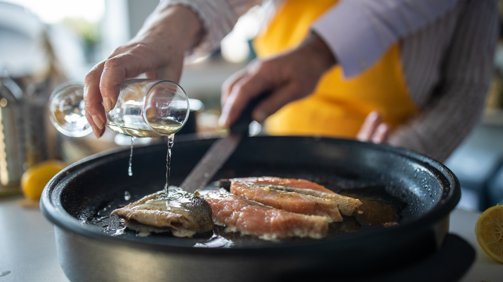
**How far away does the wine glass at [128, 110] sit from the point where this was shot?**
49.2 cm.

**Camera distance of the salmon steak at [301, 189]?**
56.3 cm.

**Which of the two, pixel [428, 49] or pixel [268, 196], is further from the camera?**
Pixel [428, 49].

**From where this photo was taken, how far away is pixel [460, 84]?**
84.2 cm.

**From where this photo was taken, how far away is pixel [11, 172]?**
76.7 cm.

